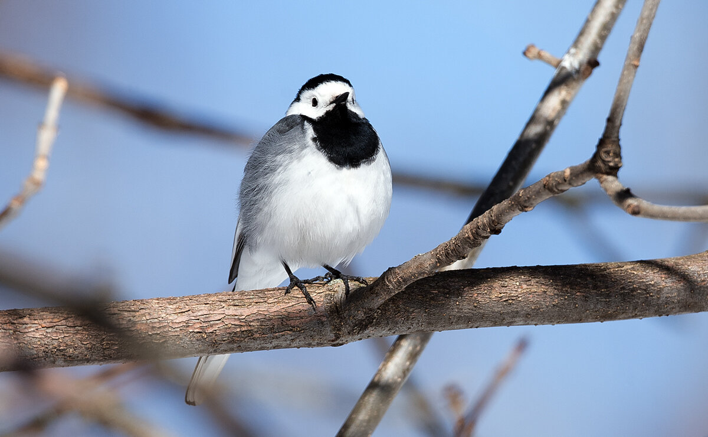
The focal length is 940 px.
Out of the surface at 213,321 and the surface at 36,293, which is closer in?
surface at 36,293
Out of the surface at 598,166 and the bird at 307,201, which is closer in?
surface at 598,166
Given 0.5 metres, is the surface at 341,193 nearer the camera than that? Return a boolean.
True
